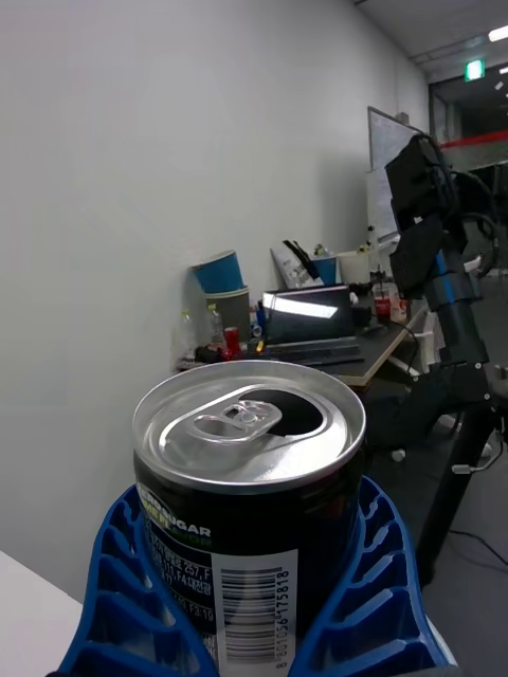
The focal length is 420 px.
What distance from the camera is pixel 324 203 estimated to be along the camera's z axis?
2.859m

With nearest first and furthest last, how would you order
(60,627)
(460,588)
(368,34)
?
(60,627) → (460,588) → (368,34)

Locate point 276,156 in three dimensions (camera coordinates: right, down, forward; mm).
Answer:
(151, -1038, 2315)

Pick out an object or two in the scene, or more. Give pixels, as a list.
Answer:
- can [251, 497]

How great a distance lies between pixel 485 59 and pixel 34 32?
5.983m

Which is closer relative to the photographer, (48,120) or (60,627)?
(60,627)

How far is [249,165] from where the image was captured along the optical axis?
2.104m

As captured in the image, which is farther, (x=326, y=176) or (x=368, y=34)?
(x=368, y=34)

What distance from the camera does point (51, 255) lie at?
126.1 centimetres

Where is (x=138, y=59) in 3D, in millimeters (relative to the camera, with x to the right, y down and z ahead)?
(-409, -1034, 1505)

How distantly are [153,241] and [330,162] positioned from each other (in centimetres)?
183.7

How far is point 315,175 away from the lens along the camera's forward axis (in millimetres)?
2731

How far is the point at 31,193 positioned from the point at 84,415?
709mm

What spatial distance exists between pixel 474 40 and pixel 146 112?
4944 millimetres

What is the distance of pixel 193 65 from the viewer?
173.9cm

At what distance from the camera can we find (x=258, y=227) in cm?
220.3

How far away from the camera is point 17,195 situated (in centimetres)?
116.8

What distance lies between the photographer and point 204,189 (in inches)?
72.16
